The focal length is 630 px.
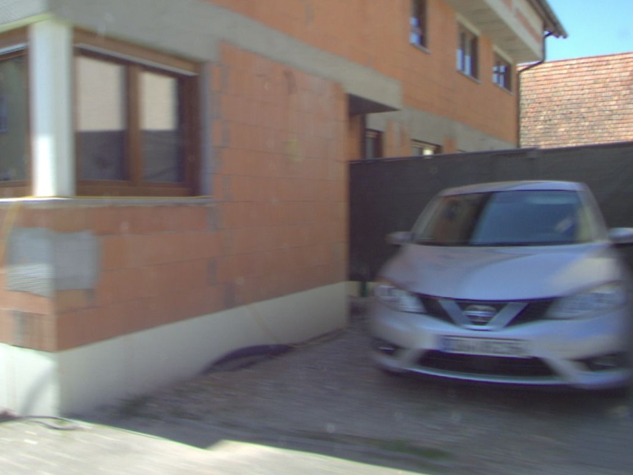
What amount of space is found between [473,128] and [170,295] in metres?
13.3

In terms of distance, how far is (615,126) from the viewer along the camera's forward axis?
115 feet

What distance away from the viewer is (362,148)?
10.7 m

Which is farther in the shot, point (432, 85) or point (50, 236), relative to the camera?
point (432, 85)

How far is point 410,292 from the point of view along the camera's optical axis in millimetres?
4712

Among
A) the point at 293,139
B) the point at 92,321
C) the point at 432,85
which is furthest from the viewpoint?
the point at 432,85

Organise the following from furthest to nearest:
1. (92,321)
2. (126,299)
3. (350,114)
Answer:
(350,114) → (126,299) → (92,321)

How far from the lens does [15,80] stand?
4.62m

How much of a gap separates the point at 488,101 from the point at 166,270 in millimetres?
14917

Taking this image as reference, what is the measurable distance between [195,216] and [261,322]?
146 centimetres

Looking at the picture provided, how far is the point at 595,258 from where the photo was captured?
4738mm

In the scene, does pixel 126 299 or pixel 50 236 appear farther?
pixel 126 299

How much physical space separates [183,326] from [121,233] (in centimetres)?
108

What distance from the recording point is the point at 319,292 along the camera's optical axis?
25.3ft

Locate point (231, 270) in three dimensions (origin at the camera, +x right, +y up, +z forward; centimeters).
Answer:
(-82, -30, 609)

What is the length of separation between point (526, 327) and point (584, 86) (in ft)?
121

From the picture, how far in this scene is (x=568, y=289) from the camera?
4348 mm

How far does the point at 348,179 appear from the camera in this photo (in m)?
8.42

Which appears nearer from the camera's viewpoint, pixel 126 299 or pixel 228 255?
pixel 126 299

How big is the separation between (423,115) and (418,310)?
9.39 m

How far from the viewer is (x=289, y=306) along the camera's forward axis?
711 cm

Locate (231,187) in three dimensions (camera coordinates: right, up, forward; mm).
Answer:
(-822, 463, 6080)

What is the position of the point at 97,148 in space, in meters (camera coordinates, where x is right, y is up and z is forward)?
(-3.63, 1.41, 10.07)
